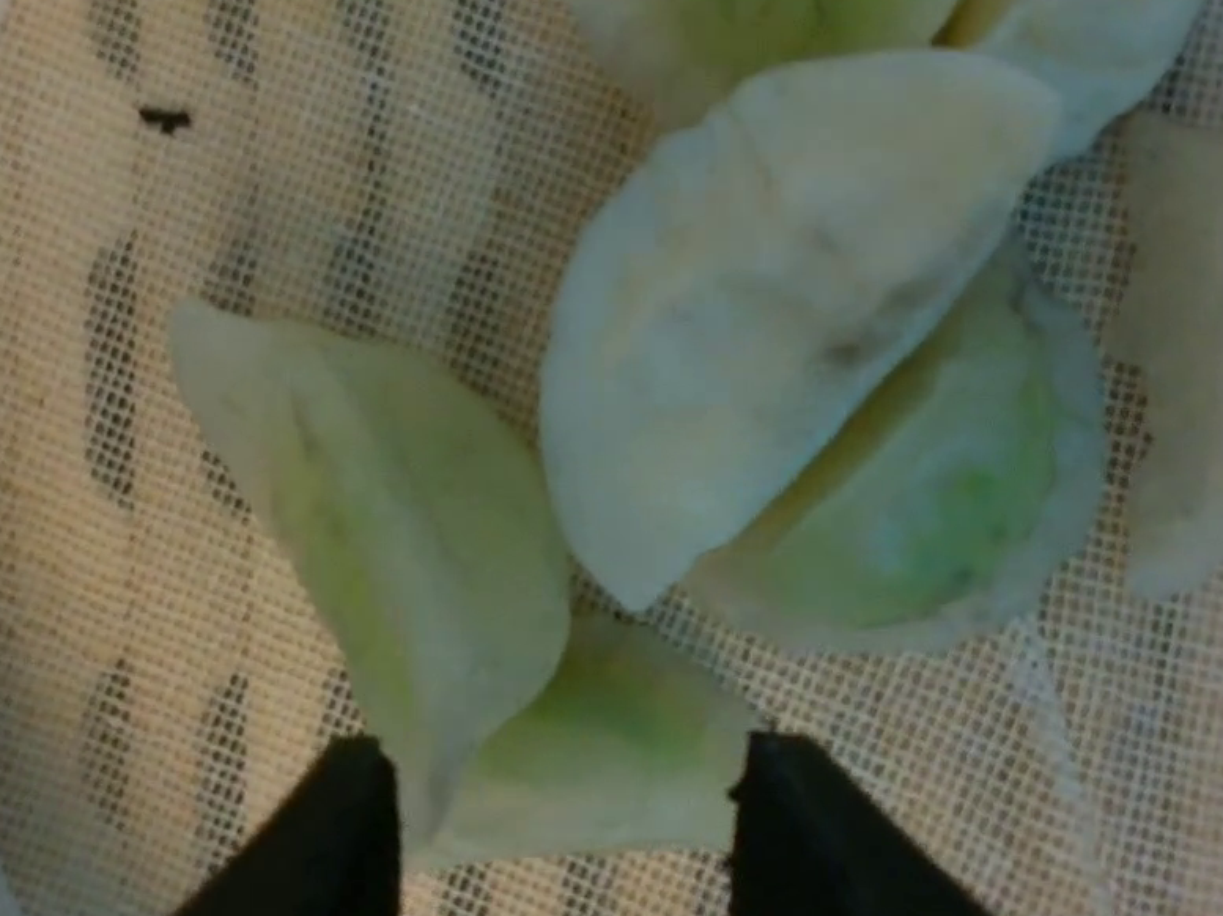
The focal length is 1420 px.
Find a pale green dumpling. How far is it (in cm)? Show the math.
Position in the image: (902, 551)
Endpoints: (803, 649), (1093, 350)
Span in the image = √((1093 - 803)² + (649 - 350)²) = 417 px
Real span ≈ 4.1 cm
Distance from the camera = focal length · real span / span in the image = 1420 · 4.1 / 417 = 14.0 cm
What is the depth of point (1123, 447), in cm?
14.4
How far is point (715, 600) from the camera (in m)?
0.147
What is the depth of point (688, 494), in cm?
13.8
